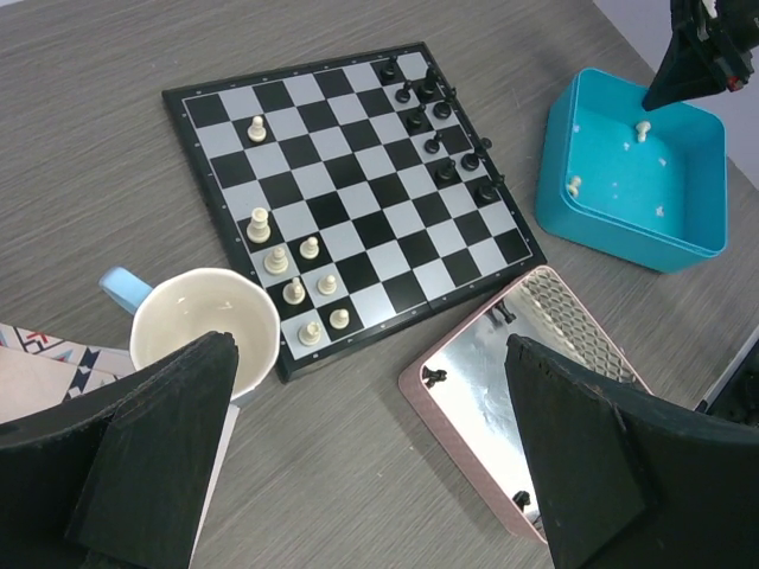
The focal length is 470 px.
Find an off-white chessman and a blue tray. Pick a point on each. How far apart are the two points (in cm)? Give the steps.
Off-white chessman: pixel (259, 231), depth ≈ 38.2 cm
Blue tray: pixel (649, 204), depth ≈ 55.3 cm
Gap across the image ≈ 42.5 cm
Depth gap = 55.3 - 38.2 = 17.1 cm
Total distance = sqrt(gap across the image^2 + depth gap^2) = sqrt(42.5^2 + 17.1^2) = 45.8 cm
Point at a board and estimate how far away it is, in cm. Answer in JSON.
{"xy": [340, 172], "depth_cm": 43.4}
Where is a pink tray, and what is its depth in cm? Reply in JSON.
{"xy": [467, 411], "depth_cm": 41.0}
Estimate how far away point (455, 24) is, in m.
0.559
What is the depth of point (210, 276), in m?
0.281
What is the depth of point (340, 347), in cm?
38.4
